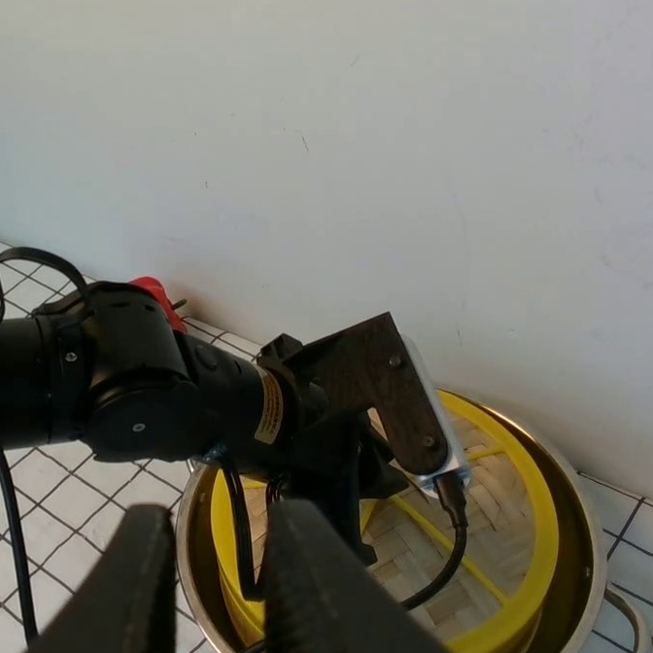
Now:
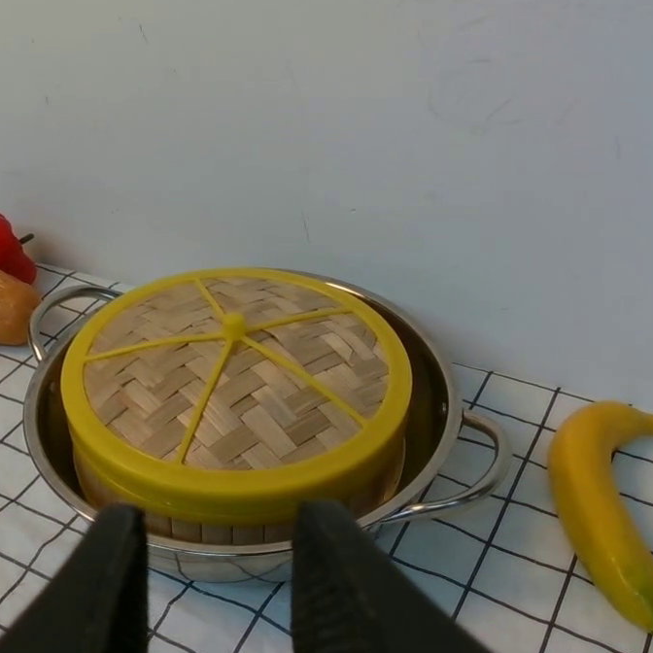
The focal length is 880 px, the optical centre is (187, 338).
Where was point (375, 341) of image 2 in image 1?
[524, 495]
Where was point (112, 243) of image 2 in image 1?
[262, 314]
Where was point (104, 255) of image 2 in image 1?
[253, 319]
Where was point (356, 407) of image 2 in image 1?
[497, 583]
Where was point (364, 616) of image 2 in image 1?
on the gripper
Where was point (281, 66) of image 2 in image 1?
[447, 198]
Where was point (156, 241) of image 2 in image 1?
[306, 321]
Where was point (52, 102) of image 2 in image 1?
[212, 189]
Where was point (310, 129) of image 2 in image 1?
[472, 257]
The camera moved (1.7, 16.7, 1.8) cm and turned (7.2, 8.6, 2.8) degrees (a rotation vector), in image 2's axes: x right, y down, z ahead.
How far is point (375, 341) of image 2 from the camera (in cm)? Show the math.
Match in image 1: (524, 495)
Lens distortion: small
Without the rotation = (524, 495) rotated by (-7.2, -8.6, -2.8) degrees = (397, 589)
Disparity in y = 589 - 341 = 248 px
Pixels from centre = 589 - 338 = 251 px
Depth = (focal length * move down - pixels from centre * move ahead) / disparity = (880 * 16.7 - 251 * 1.8) / 248 = (14696 - 451.8) / 248 = 14244.2 / 248 = 57.4 cm
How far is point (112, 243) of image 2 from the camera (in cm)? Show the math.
Match in image 1: (262, 314)
Lens distortion: small
Without the rotation = (262, 314) rotated by (-7.2, -8.6, -2.8) degrees = (131, 425)
Disparity in y = 425 - 243 = 182 px
Pixels from centre = 425 - 338 = 87 px
Depth = (focal length * move down - pixels from centre * move ahead) / disparity = (880 * 16.7 - 87 * 1.8) / 182 = (14696 - 156.6) / 182 = 14539.4 / 182 = 79.9 cm
